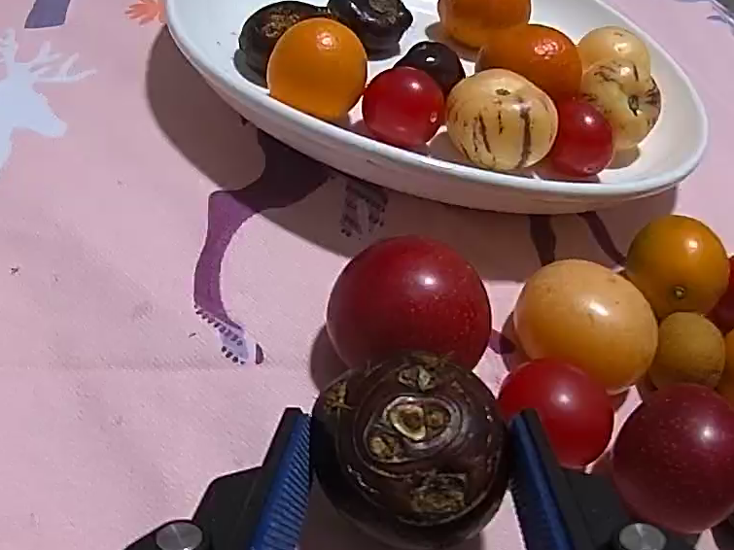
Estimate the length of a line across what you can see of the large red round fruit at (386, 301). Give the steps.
Actual size ≈ 3.9 cm
Edge pixels: (328, 301), (489, 303)
Apparent size = √((489 − 328)² + (303 − 301)²) = 161 px
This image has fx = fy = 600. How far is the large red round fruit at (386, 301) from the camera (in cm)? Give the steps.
Depth = focal length × actual size / apparent size = 600 × 3.9 / 161 = 14.5 cm
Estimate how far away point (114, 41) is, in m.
0.241
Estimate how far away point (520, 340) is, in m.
0.167
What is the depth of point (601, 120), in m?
0.221
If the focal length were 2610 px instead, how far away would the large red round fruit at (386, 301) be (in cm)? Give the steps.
Depth = focal length × actual size / apparent size = 2610 × 3.9 / 161 = 63.2 cm
